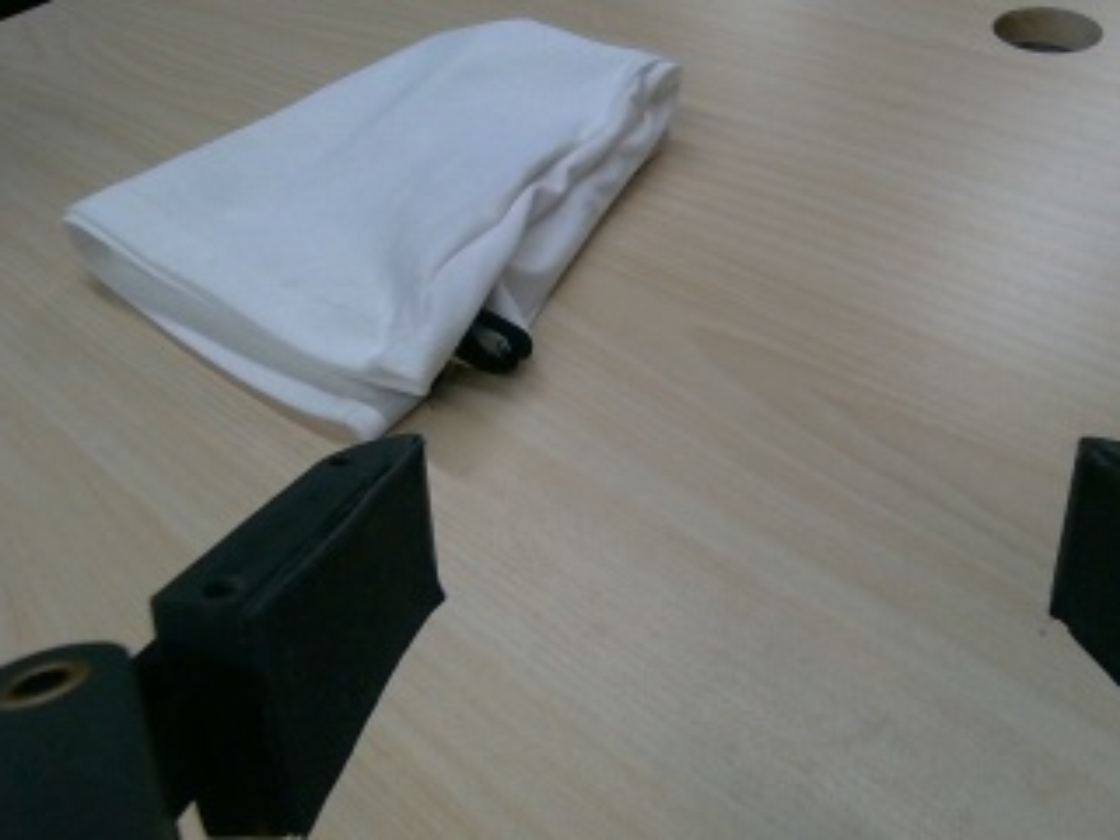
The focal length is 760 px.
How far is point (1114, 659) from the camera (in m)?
0.09
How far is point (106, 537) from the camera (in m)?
0.22
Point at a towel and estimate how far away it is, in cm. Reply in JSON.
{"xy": [379, 201], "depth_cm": 27.6}
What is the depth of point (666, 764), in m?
0.17
